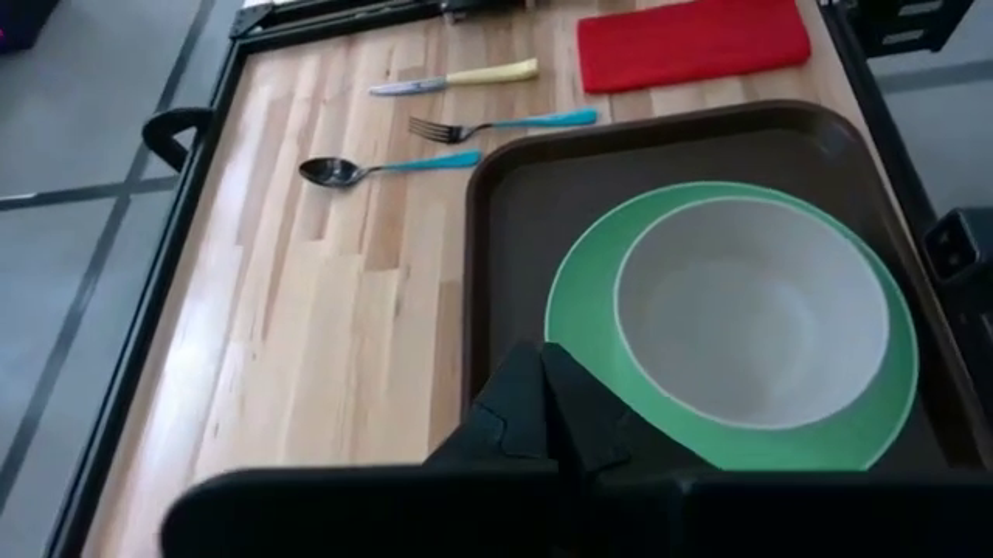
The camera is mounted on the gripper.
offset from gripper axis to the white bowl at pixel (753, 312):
0.194 m to the right, 0.105 m down
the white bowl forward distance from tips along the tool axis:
0.277 m
